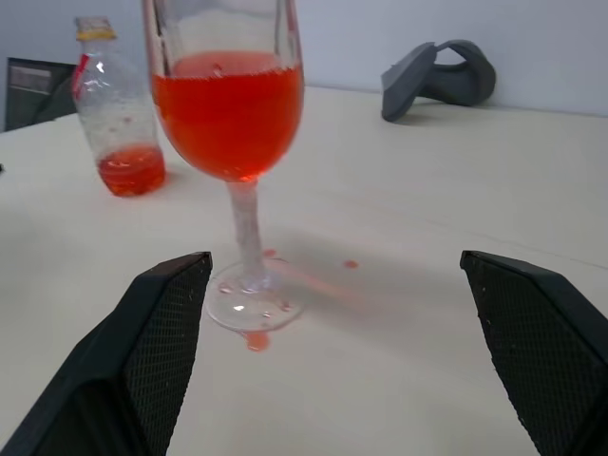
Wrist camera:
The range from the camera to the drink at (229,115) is 15.4 centimetres.
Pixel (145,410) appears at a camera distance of 6.2 centimetres.
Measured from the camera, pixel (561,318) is 6.5 centimetres away.
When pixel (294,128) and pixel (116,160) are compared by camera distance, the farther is pixel (116,160).
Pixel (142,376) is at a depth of 6.1 centimetres.
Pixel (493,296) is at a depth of 8.8 centimetres.
